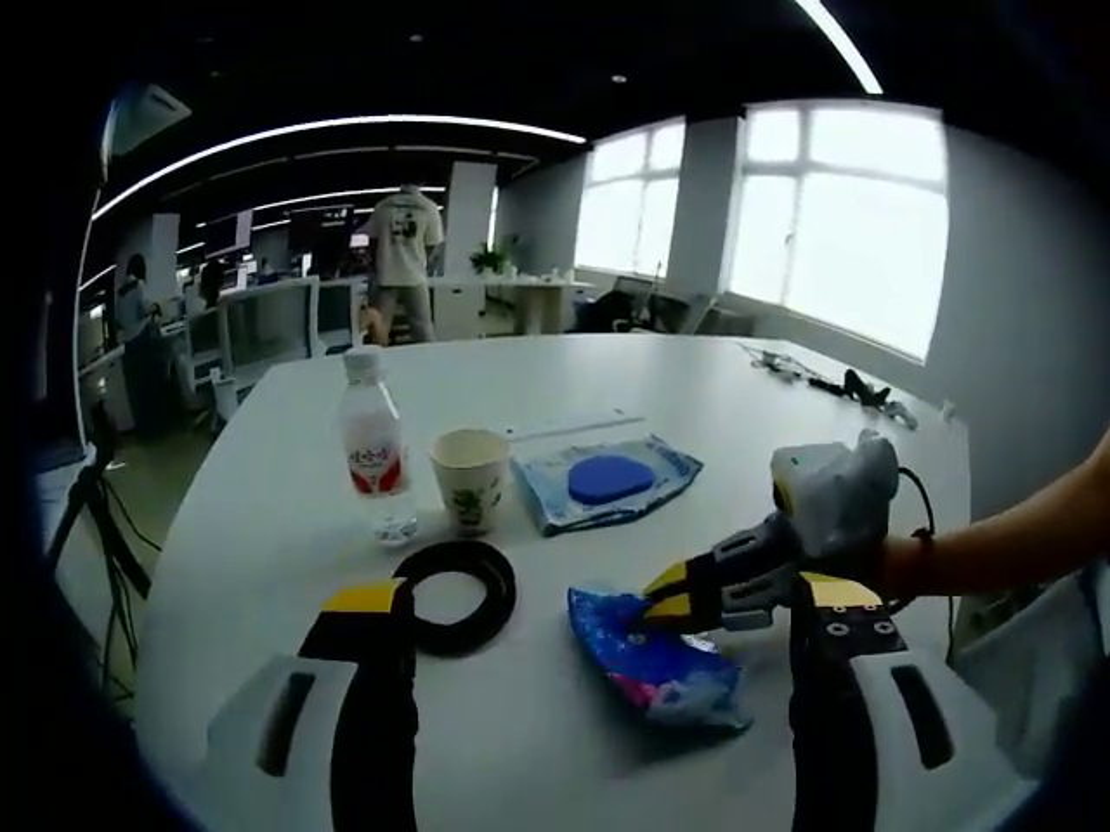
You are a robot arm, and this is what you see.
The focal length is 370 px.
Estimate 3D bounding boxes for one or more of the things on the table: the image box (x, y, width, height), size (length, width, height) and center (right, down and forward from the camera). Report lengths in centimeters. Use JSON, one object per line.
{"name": "blue plastic packet", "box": [567, 588, 184, 143], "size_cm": [14.8, 6.3, 4.8], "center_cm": [6.0, 15.8, 19.0]}

